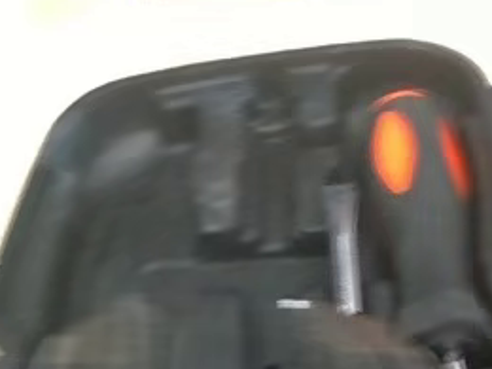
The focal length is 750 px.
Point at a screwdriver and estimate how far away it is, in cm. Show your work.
Location: (421, 186)
Endpoints: (391, 267), (472, 255)
Apparent size = sqrt((472 - 391)^2 + (267 - 255)^2) = 82 px
True size: about 2.0 cm
Depth = focal length * true size / apparent size = 750 * 2.0 / 82 = 18.3 cm
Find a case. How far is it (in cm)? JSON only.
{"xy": [173, 195], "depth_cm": 24.1}
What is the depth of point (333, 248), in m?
0.204
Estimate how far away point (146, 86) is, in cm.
25.7
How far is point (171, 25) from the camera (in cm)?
33.2
